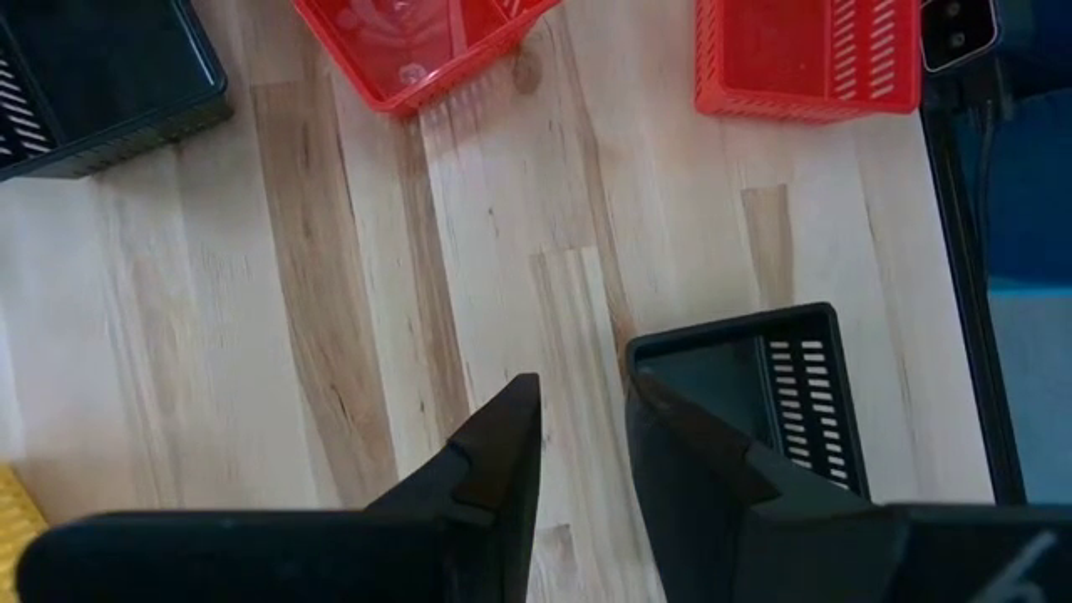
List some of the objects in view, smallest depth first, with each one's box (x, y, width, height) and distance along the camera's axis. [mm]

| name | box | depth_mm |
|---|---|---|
| black plastic basket | [0, 0, 231, 181] | 280 |
| red plastic basket | [295, 0, 266, 116] | 304 |
| black plastic basket | [626, 303, 243, 194] | 316 |
| red plastic basket | [695, 0, 226, 122] | 337 |

